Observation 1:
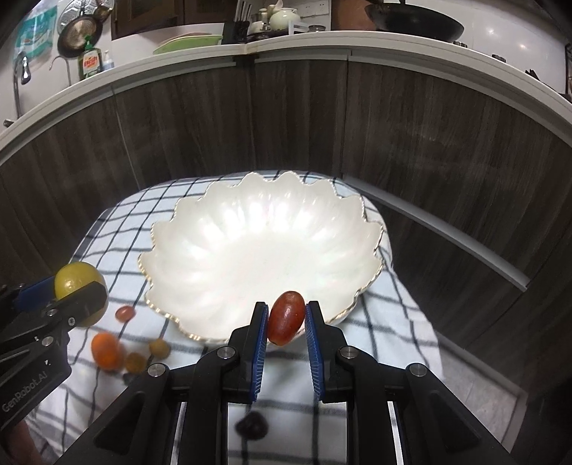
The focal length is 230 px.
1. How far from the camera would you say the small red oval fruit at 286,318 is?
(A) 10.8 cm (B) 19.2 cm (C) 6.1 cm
A
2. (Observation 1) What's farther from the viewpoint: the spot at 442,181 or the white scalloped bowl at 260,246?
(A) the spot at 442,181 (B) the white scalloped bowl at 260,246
A
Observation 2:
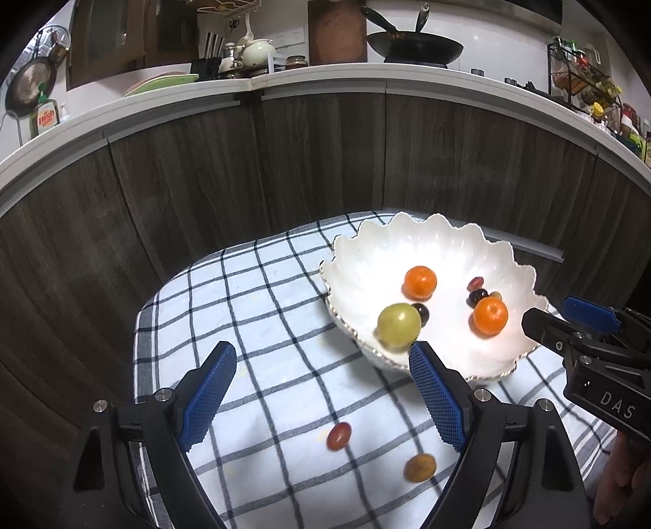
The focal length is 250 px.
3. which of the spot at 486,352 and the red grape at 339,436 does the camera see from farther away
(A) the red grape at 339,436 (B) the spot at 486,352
B
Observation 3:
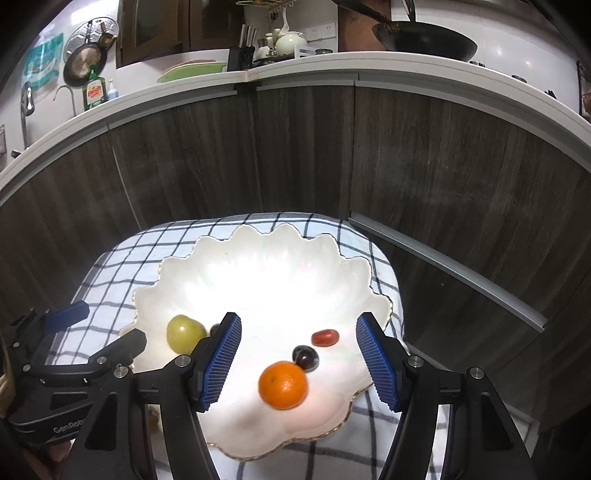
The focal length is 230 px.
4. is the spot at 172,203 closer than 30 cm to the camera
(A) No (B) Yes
A
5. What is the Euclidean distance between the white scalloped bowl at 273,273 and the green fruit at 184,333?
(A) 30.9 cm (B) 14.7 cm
B
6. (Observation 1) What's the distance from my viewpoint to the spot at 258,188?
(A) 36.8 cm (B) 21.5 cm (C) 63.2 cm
A
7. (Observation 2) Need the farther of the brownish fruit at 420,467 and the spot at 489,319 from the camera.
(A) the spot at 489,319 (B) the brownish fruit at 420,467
A
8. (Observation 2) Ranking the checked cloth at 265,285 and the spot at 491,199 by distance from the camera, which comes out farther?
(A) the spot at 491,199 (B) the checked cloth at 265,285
A
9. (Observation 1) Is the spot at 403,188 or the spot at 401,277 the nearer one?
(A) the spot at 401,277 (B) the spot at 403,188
B
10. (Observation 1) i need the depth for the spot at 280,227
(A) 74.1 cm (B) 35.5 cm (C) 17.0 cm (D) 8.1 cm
B
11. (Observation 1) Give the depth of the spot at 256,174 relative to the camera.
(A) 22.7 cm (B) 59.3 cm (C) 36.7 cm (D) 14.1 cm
C
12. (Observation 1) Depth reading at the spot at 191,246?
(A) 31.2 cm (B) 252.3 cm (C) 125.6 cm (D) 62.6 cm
A
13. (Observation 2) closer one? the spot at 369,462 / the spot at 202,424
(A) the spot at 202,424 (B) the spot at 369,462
A
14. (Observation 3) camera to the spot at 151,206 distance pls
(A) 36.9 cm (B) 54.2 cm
B
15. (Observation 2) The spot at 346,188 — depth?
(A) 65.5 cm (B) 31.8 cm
A
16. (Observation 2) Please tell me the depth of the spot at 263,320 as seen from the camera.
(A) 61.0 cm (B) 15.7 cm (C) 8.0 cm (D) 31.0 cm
D
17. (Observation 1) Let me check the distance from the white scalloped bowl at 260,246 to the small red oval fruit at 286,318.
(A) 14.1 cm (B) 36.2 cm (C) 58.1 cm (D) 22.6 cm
D
